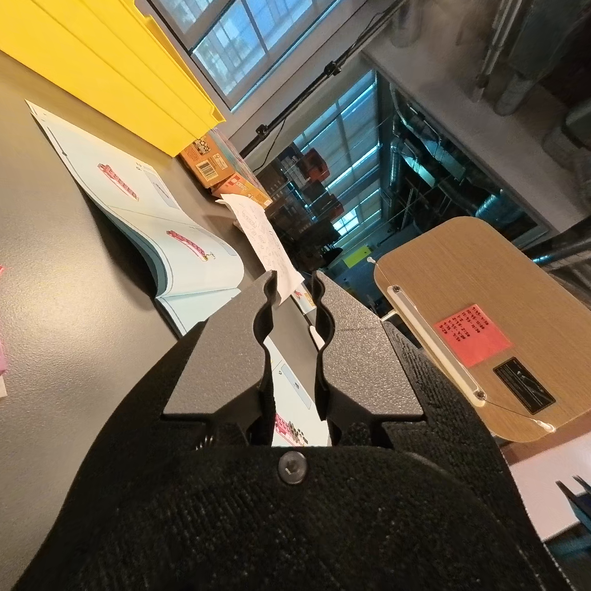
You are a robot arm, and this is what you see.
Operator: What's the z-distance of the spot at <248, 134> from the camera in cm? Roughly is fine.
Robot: approximately 324 centimetres
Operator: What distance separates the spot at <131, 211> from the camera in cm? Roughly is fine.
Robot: approximately 21 centimetres
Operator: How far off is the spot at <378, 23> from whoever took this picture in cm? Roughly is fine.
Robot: approximately 78 centimetres
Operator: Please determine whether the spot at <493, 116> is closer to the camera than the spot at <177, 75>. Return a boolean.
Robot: false
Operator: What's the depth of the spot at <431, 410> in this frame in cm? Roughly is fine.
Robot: approximately 6 centimetres
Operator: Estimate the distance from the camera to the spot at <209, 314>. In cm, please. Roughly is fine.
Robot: approximately 22 centimetres
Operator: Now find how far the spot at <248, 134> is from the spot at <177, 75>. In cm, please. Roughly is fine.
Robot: approximately 352 centimetres
